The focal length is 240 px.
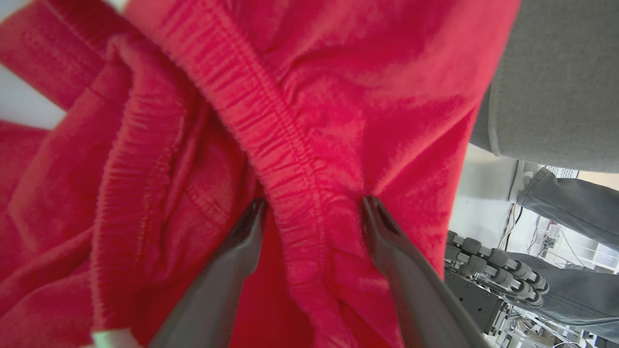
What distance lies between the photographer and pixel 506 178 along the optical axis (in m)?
0.89

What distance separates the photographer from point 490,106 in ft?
0.82

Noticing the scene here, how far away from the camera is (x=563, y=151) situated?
0.751ft

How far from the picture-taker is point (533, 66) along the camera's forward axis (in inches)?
8.07

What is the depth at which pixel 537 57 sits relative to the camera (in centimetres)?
19.9

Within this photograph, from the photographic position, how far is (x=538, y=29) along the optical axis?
188 mm

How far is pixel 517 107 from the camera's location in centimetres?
23.4

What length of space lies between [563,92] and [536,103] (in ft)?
0.07

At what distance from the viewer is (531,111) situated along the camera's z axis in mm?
227

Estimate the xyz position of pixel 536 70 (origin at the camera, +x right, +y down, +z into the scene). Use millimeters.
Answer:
(207, -104, 206)

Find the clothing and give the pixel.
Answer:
[310,120]

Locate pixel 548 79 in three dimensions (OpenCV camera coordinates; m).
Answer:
(0.216, -0.095, 0.203)
